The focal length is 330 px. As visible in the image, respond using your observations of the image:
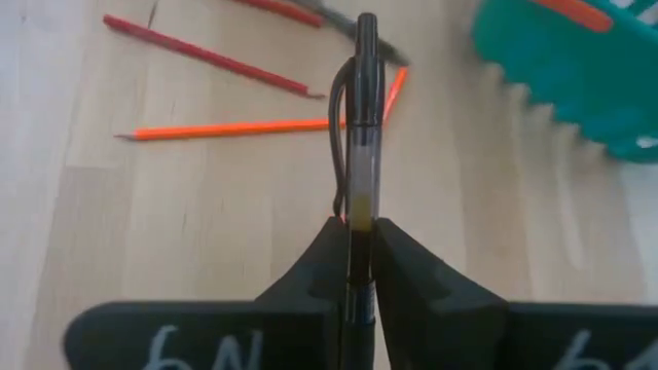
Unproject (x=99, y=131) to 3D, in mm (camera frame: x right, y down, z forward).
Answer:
(-161, -37, 233)

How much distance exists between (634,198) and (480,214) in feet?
0.43

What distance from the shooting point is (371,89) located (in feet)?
0.30

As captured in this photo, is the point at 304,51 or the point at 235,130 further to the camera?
the point at 304,51

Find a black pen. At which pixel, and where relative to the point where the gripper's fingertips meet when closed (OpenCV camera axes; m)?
(360,123), offset (-0.002, -0.035, -0.017)

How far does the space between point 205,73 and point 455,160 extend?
0.659 ft

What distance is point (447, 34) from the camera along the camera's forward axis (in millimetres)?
282

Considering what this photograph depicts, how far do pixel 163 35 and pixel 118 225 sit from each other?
0.467 ft

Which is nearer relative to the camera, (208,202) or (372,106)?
(372,106)

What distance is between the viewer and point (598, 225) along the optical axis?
10.10 inches

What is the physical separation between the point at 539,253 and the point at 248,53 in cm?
26.6

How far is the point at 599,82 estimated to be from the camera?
0.22 m

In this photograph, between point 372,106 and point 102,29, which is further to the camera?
point 102,29

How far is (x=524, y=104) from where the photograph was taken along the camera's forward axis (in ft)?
0.90

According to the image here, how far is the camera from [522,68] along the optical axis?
0.25 meters

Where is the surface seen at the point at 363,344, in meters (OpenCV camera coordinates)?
(0.010, 0.045, 0.094)

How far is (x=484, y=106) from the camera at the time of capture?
0.885 feet

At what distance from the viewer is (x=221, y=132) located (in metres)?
0.24
